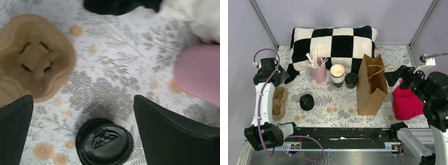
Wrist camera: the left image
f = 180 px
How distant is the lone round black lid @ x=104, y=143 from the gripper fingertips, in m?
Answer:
about 0.198 meters
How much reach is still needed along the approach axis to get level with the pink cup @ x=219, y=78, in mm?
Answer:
about 80 millimeters
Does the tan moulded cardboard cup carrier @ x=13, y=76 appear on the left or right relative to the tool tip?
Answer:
left
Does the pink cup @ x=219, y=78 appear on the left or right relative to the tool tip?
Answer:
right
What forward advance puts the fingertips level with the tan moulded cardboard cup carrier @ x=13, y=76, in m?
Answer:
about 0.073 meters
